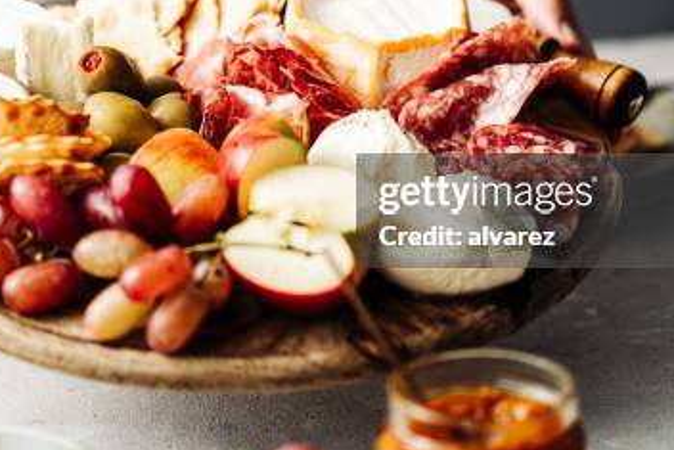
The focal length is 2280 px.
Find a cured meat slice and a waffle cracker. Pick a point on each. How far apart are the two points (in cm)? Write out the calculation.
Cured meat slice: at (475, 104), depth ≈ 107.9 cm
Waffle cracker: at (22, 150), depth ≈ 98.5 cm
Gap across the image ≈ 20.6 cm
Depth gap = 107.9 − 98.5 = 9.4 cm
Straight-line distance = √(gap across the image² + depth gap²) = √(20.6² + 9.4²) = 22.6 cm
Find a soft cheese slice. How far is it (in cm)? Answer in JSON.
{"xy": [376, 22], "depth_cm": 114.2}
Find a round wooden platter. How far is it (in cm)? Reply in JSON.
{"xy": [219, 347], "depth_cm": 93.3}
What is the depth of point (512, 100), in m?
1.08
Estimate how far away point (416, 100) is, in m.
1.08
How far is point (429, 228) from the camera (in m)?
0.96
